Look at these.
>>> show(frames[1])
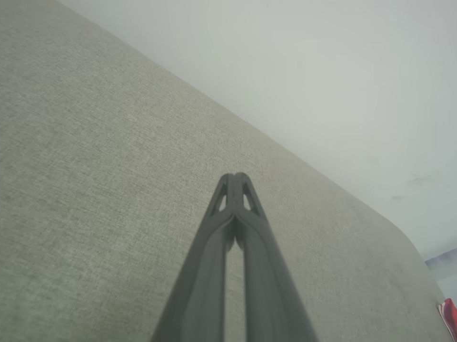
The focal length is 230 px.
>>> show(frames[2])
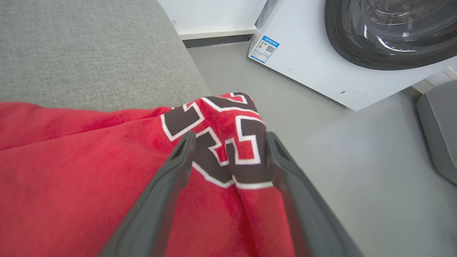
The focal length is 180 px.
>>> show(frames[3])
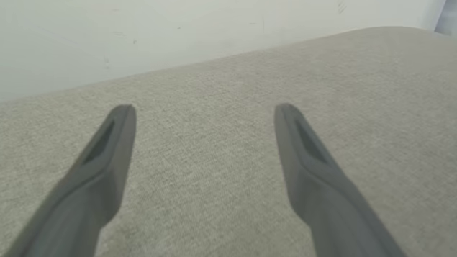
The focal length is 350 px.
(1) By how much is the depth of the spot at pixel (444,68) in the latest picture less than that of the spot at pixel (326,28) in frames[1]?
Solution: 104 mm
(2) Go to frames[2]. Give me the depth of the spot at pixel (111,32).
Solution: about 173 mm
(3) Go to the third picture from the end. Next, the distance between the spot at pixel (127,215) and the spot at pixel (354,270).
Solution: about 311 mm
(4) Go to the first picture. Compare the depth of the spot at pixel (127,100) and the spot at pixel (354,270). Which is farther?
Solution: the spot at pixel (354,270)
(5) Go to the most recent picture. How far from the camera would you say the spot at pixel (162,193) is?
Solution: about 181 mm
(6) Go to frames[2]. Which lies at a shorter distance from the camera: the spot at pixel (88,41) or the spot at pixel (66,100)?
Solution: the spot at pixel (66,100)
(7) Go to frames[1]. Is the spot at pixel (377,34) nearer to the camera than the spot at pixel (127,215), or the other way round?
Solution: the spot at pixel (127,215)
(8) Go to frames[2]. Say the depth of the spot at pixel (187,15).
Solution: about 526 mm
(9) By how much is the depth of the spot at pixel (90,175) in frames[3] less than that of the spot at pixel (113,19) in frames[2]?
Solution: 105 mm
